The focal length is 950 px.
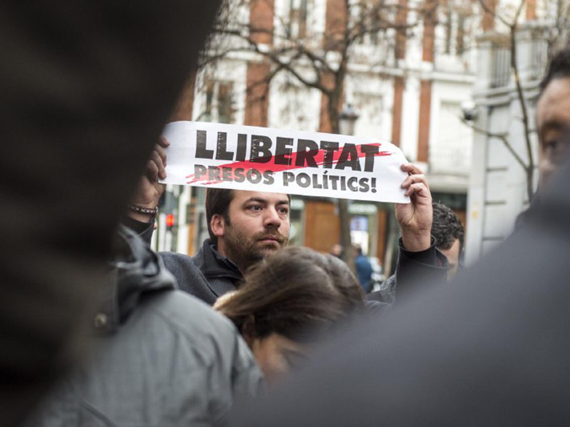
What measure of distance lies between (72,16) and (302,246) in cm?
183

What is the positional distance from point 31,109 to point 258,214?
380cm

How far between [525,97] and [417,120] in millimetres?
14270

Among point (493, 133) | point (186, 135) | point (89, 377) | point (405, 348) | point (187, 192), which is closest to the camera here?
point (405, 348)

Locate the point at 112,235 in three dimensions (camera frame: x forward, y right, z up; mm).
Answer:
(581, -106, -14)

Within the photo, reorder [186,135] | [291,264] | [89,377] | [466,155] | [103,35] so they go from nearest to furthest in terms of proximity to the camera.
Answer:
1. [103,35]
2. [89,377]
3. [291,264]
4. [186,135]
5. [466,155]

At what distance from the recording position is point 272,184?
366 cm

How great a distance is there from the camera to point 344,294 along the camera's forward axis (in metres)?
2.22

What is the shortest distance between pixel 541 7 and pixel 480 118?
521cm

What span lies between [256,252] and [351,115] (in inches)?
410

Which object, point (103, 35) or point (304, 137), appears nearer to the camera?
point (103, 35)

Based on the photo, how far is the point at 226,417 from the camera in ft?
4.80

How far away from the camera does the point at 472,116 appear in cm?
1717

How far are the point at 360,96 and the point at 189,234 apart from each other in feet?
37.6

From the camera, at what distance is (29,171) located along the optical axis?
0.53 meters

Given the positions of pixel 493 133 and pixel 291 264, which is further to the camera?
pixel 493 133

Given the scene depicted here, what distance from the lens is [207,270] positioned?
401 centimetres

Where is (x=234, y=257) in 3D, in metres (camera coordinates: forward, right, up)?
(4.23, -0.23, -0.20)

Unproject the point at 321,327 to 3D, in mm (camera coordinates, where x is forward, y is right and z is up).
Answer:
(2093, 81, -252)

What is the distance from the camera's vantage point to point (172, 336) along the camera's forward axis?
56.2 inches

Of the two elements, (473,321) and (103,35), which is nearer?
(103,35)

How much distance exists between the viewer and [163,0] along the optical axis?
532 millimetres

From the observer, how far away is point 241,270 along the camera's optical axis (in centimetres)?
412
